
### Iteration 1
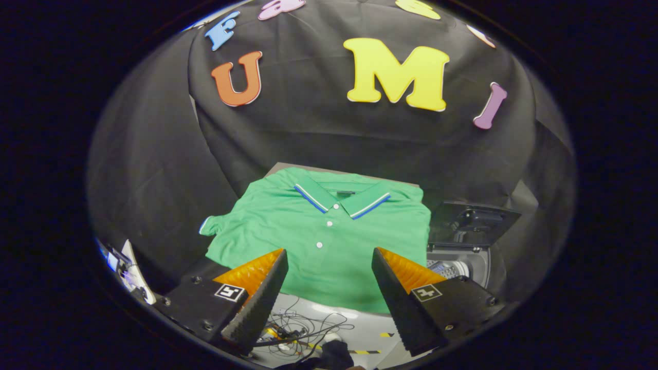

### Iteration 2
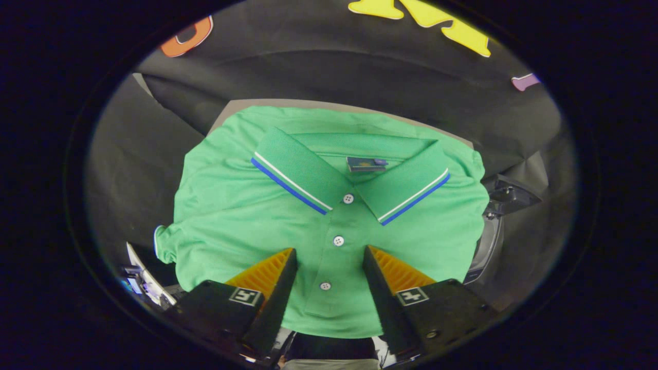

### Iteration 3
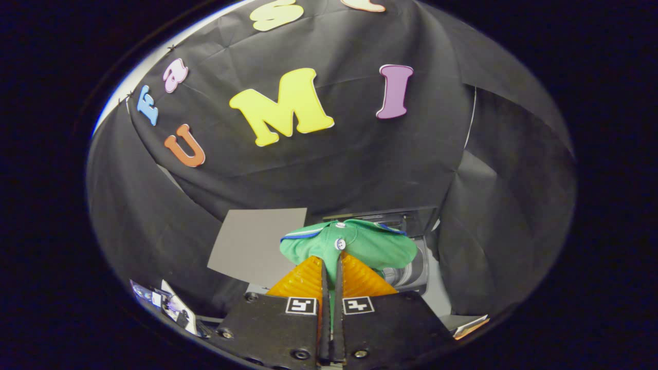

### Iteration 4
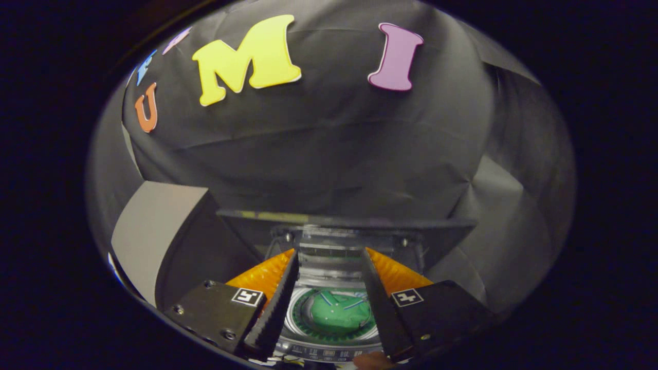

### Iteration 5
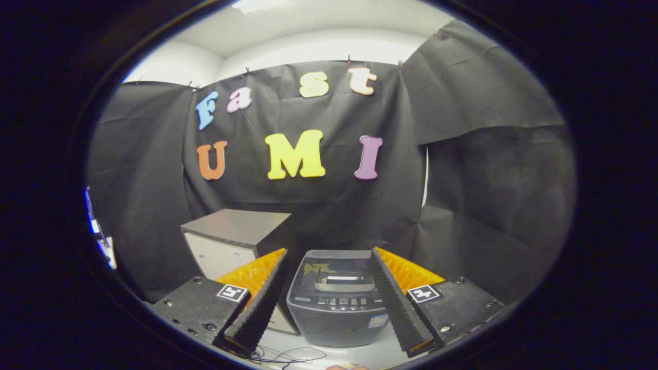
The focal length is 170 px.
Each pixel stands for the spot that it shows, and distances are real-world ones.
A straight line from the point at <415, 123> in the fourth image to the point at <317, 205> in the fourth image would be 58.6 centimetres long.
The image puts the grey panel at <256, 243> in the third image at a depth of 45.3 centimetres.
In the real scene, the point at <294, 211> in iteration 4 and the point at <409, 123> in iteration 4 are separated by 69.5 centimetres, point to point.
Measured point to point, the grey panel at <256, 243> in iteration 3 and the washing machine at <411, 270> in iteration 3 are 57.2 centimetres apart.
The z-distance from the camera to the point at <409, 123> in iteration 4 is 46.2 centimetres.
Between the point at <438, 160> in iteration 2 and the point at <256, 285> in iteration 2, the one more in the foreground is the point at <256, 285> in iteration 2.
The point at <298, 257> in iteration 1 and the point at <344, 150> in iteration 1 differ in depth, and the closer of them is the point at <298, 257> in iteration 1.
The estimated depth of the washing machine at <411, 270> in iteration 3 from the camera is 51.4 centimetres.
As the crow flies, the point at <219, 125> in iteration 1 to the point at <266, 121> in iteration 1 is 30.2 centimetres.
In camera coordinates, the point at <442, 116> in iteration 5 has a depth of 55.2 centimetres.
